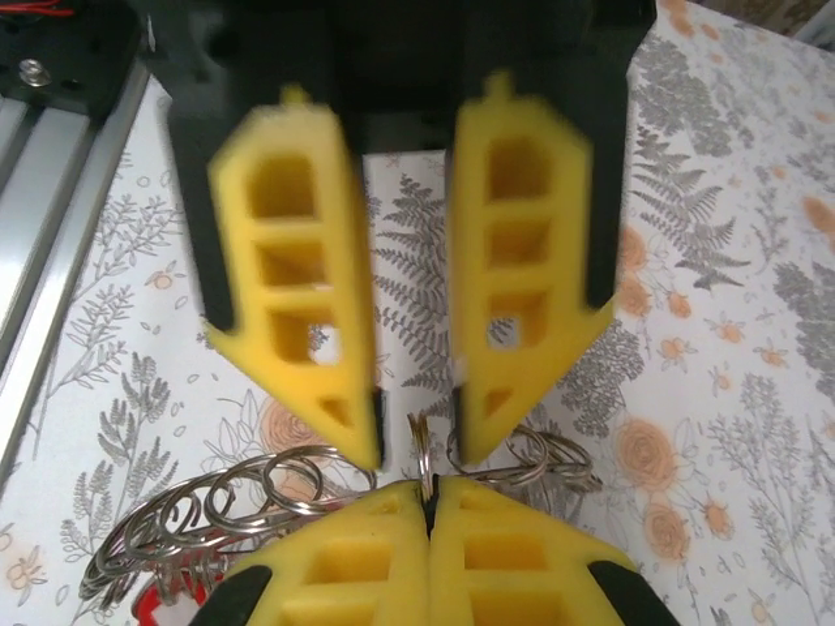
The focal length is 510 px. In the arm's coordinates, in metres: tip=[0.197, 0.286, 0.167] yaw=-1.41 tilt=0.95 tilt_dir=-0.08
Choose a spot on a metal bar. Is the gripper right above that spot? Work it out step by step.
Metal bar: pixel (33, 348)
Going straight down, the gripper lands at: (313, 545)
Offset right in the image ≈ -0.130 m
Offset up in the image ≈ 0.079 m
Image right, in the arm's axes = (cos(yaw), sin(yaw)) = (cos(-1.41), sin(-1.41)) = (0.160, -0.987)
Image up, in the arm's axes = (-sin(yaw), cos(yaw)) = (0.987, 0.160)
Move = offset right · image right + offset up · image up = -0.130 · (0.160, -0.987) + 0.079 · (0.987, 0.160) = (0.057, 0.141) m
New position = tip + move = (0.197, 0.286) + (0.057, 0.141) = (0.254, 0.427) m
Length of the move = √(0.057² + 0.141²) = 0.152 m
Lined up (within 0.02 m)? 0.152 ≥ 0.02, so no
